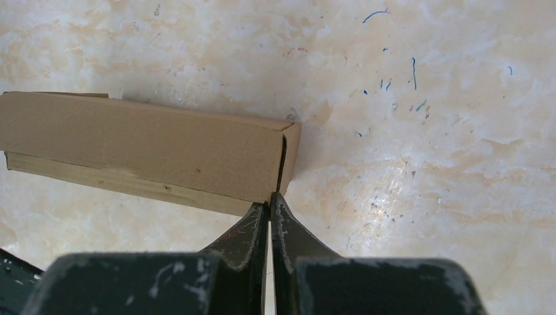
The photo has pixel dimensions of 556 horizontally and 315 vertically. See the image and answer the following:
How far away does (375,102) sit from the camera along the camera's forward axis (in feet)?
0.746

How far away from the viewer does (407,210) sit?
0.769 feet

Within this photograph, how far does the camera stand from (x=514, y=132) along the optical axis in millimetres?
211

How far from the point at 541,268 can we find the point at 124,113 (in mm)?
324

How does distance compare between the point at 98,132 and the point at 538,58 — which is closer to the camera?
the point at 98,132

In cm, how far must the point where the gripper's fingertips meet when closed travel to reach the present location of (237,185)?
1.9

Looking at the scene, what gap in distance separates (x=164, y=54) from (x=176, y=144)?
5.49 inches

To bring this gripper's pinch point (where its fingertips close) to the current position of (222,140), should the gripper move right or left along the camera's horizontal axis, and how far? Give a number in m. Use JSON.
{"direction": "left", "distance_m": 0.027}

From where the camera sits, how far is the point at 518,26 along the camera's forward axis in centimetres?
20.1

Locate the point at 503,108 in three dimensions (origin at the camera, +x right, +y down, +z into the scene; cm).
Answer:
(16.9, -3.8, 21.0)

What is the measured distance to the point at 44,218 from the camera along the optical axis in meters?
0.311

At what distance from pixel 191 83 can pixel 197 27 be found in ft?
0.156

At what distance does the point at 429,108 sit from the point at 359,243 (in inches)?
4.93

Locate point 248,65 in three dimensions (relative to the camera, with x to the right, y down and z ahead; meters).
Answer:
(-0.026, -0.080, 0.243)

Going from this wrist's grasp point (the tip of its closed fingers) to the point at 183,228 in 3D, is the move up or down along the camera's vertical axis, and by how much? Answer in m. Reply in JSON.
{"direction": "down", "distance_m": 0.048}

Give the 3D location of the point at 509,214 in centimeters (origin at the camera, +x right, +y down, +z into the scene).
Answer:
(18.1, 4.3, 22.0)

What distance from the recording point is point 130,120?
165mm

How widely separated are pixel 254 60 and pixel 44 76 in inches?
8.75

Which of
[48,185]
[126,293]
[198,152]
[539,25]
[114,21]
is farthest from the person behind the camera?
[48,185]

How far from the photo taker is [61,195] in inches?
11.90

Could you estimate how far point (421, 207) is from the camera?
0.761ft

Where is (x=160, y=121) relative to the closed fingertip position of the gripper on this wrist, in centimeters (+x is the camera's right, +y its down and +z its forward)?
(-6.4, -4.2, 1.4)

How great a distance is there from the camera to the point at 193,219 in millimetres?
275

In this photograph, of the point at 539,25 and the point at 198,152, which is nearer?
the point at 198,152

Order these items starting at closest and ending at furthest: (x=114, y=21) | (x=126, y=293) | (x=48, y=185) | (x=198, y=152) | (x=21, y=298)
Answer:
(x=126, y=293), (x=198, y=152), (x=114, y=21), (x=48, y=185), (x=21, y=298)

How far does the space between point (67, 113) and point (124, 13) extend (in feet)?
0.457

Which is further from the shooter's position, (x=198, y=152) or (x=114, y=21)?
(x=114, y=21)
